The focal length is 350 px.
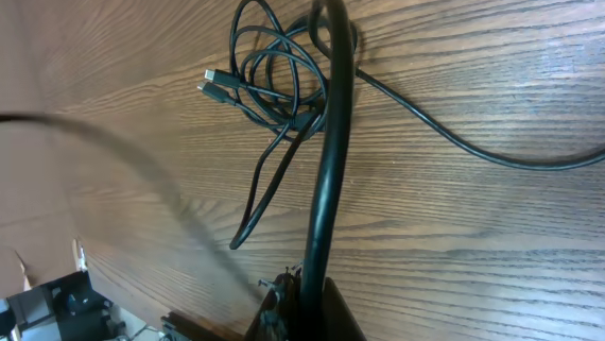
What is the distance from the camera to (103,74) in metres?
0.555

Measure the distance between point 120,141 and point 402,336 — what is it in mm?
508

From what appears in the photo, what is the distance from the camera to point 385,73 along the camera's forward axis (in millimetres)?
249

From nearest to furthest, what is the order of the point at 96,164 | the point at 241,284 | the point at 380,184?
the point at 380,184
the point at 241,284
the point at 96,164

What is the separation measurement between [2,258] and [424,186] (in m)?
0.875

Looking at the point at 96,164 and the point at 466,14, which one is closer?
the point at 466,14

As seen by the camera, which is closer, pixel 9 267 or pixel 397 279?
pixel 397 279

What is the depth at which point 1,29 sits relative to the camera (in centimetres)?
73.7

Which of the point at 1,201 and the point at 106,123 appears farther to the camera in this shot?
the point at 1,201

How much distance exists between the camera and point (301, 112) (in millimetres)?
304

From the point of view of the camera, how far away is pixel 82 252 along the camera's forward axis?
0.840 m

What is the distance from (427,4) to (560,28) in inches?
3.06

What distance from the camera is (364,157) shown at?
0.276 metres

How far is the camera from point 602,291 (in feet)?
0.628

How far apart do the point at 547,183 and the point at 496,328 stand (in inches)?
4.36

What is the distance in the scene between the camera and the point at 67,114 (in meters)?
0.703

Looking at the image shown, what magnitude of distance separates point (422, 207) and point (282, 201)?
0.476 ft

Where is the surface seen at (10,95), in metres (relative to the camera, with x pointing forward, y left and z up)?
(0.744, 0.620, 0.161)

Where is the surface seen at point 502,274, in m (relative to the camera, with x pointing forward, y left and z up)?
(0.226, -0.134, -0.070)

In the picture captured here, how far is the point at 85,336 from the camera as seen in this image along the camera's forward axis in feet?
10.567

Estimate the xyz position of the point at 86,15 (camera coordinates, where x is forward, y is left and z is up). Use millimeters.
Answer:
(552, 343, 247)

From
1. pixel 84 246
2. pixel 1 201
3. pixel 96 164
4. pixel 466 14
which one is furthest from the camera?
pixel 84 246

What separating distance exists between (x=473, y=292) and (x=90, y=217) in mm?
766
